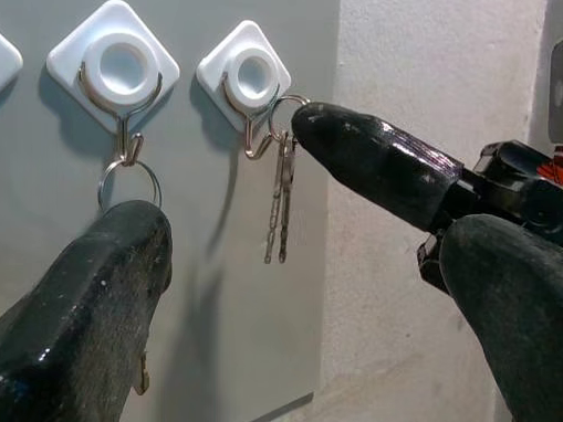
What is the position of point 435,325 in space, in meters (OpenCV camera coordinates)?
(0.128, 0.095, 0.381)

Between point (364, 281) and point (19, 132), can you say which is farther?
point (364, 281)

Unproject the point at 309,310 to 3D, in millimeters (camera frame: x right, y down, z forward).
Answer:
(17, 61, 278)

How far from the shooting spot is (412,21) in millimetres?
290

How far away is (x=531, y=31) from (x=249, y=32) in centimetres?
31.1

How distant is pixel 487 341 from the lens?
8.7 cm

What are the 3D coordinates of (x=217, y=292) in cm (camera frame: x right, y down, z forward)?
(-3.2, 4.1, 23.0)

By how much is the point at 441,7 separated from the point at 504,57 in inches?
3.97

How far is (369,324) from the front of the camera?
12.76 inches

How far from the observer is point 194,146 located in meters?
0.202

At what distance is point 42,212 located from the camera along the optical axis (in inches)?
6.63

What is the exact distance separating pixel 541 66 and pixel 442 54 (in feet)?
0.526

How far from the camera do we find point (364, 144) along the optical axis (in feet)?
0.541

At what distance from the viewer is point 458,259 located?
0.309 feet

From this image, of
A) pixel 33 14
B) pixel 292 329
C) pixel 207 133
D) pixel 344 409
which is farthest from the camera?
pixel 344 409

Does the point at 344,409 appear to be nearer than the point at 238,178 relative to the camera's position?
No

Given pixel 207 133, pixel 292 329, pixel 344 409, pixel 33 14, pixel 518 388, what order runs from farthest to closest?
pixel 344 409, pixel 292 329, pixel 207 133, pixel 33 14, pixel 518 388

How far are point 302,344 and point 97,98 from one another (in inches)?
7.37

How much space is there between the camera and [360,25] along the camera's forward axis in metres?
0.260

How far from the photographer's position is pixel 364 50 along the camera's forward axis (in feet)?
0.875

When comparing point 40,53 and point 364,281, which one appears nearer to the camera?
point 40,53

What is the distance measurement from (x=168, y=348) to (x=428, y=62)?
0.816 feet

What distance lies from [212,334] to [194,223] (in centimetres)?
6.2
